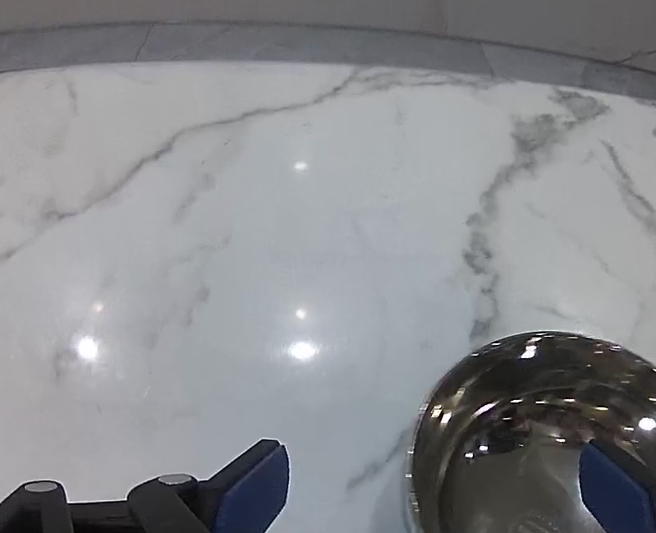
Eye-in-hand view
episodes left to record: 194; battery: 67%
Depth comparison between the steel bowl near 557,465 and the white marble table near 179,251: which is farther?
The white marble table
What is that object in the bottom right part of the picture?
It is a shiny, round metal bowl.
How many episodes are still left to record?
194 episodes
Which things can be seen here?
A shiny metal bowl, a white marble-patterned surface with a grey border, and two gripper fingers with blue pads.
Estimate how far from the lens point 93,34 is.
132.9 cm
20 cm: is point 589,141 farther than that from the camera?
Yes
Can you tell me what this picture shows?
A robot gripper with dark blue pads is held over a glossy white surface with grey marble veins, with a shiny metal bowl between or near its fingers.
